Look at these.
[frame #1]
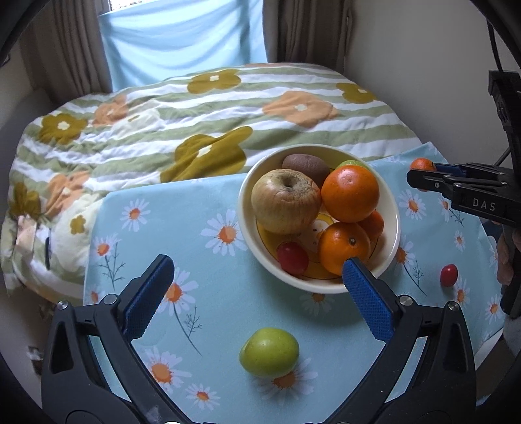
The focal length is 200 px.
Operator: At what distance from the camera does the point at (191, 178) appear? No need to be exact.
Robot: 51 cm
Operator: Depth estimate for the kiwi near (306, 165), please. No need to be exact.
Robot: 24 cm
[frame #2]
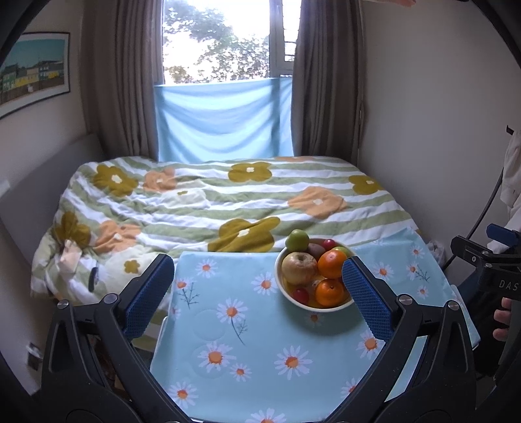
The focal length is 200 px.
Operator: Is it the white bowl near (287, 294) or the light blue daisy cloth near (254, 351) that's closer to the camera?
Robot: the light blue daisy cloth
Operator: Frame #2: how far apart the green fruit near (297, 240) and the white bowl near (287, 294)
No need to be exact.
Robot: 12 cm
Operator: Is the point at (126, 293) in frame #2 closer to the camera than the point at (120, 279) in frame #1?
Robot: yes
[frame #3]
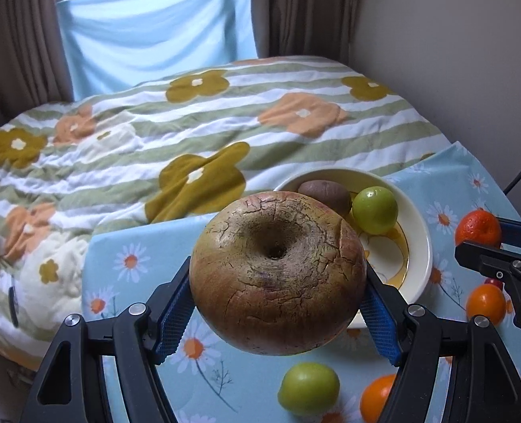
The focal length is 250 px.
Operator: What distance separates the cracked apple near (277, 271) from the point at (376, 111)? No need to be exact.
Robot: 85 cm
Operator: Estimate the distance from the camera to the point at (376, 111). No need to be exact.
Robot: 73 cm
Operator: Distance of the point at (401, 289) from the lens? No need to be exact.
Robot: 22 cm
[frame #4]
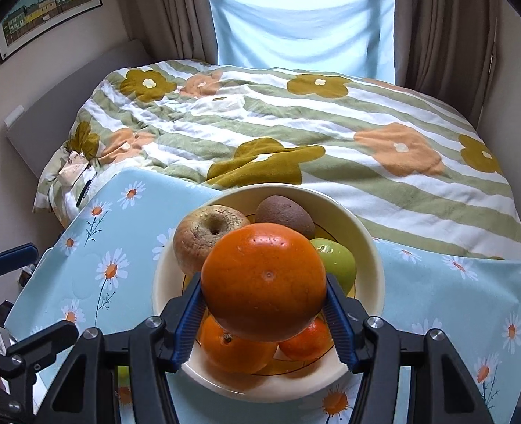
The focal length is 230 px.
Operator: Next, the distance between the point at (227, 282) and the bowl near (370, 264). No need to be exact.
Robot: 13 cm
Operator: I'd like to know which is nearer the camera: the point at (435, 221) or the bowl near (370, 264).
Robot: the bowl near (370, 264)
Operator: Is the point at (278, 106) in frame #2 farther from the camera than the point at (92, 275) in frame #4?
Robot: yes
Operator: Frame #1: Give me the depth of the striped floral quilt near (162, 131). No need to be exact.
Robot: 66 cm
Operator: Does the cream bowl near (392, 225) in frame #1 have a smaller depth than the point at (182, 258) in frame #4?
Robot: no
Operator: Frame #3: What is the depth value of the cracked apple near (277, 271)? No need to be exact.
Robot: 8 cm
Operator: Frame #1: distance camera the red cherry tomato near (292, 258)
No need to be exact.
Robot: 19 cm
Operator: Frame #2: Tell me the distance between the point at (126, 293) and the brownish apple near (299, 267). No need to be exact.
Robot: 33 cm
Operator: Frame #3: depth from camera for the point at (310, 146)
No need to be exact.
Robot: 65 cm
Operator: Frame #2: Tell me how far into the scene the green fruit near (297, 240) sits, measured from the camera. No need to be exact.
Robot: 41 cm
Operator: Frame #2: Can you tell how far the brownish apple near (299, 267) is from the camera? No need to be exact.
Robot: 36 cm
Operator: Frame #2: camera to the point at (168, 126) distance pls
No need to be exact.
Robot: 144 cm
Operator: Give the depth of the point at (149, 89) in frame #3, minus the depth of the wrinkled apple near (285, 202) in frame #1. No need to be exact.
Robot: 69 cm
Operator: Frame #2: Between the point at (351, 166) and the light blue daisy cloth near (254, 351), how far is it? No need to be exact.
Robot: 135 cm
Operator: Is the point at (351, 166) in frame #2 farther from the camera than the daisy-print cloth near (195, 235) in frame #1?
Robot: yes
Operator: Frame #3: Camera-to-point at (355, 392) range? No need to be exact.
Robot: 18 cm
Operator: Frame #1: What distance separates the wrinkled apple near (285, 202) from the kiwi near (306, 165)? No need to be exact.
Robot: 8 cm
